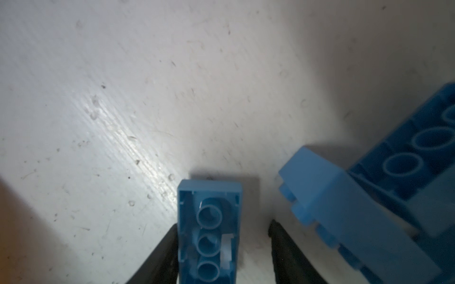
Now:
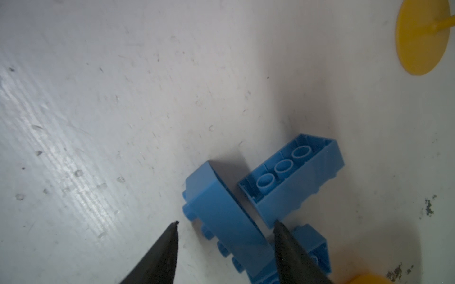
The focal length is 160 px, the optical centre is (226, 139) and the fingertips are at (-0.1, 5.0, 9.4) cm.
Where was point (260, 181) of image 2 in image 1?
[391, 166]
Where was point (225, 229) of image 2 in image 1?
[359, 236]
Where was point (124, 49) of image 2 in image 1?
[191, 32]
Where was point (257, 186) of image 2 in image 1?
[388, 173]
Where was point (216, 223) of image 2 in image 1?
[346, 229]
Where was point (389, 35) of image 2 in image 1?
out of view
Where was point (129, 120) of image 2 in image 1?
[208, 113]
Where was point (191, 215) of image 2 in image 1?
[306, 219]
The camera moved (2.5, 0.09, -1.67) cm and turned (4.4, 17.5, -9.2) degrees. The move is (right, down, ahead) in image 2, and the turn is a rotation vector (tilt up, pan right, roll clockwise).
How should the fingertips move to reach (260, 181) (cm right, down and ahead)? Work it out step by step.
In image 1: (391, 166)
Lens distortion: small
With the camera's turn undone = (391, 166) rotated by (-4.4, -17.5, 9.2) degrees = (309, 190)
Parallax in x = 309 − 260 = 49 px
Pixels from centre = 309 − 226 = 83 px
Depth = (focal length × move right − pixels from centre × move ahead) / parallax = (160 × 2.5 − 83 × (-1.67)) / 49 = (400 − (-138.61)) / 49 = 538.61 / 49 = 11.0 cm
Right of the camera = (x − centre x) × depth / focal length = (260 − 226) × 11.0 / 160 = 2.3 cm
Down from the camera = (y − centre y) × depth / focal length = (181 − 139) × 11.0 / 160 = 2.9 cm
Offset = (right, down, depth) − fingertips = (2.3, 2.9, 11.0) − (-0.1, 5.0, 9.4) = (2.4, -2.1, 1.6) cm
Between the fingers? no
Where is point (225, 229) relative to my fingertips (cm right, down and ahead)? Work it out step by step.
In image 1: (359, 236)
Lens distortion: small
With the camera's turn undone = (359, 236) rotated by (-4.4, -17.5, 9.2) degrees = (281, 250)
Parallax in x = 281 − 225 = 56 px
Pixels from centre = 281 − 226 = 55 px
Depth = (focal length × move right − pixels from centre × move ahead) / parallax = (160 × 2.5 − 55 × (-1.67)) / 56 = (400 − (-91.85)) / 56 = 491.85 / 56 = 8.8 cm
Right of the camera ≈ -0.1 cm
Down from the camera ≈ 4.7 cm
Offset = (right, down, depth) − fingertips = (-0.1, 4.7, 8.8) − (-0.1, 5.0, 9.4) = (0.0, -0.3, -0.6) cm
Between the fingers? yes
